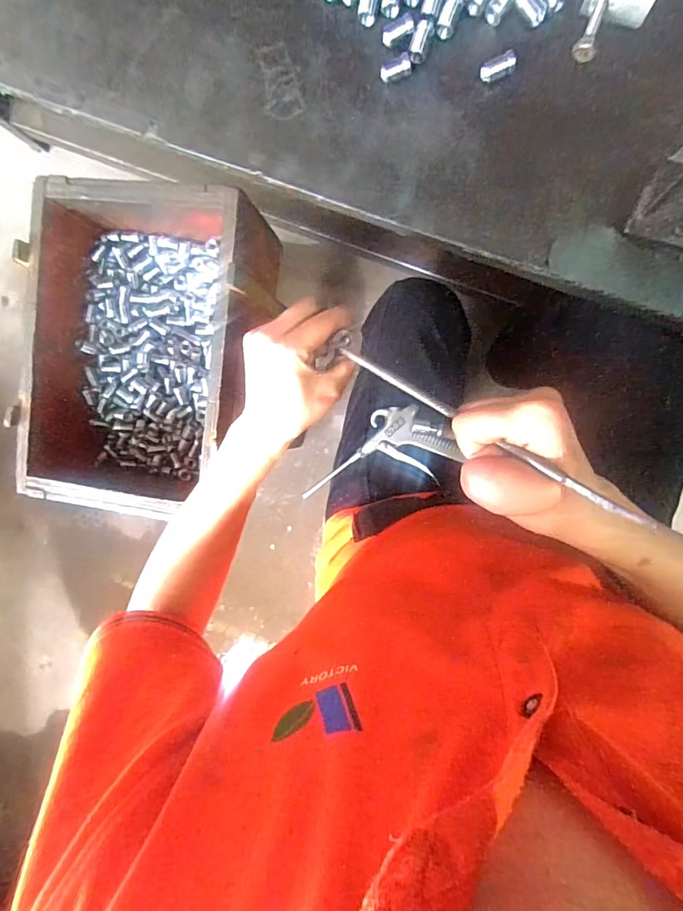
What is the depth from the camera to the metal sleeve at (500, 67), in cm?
35.6
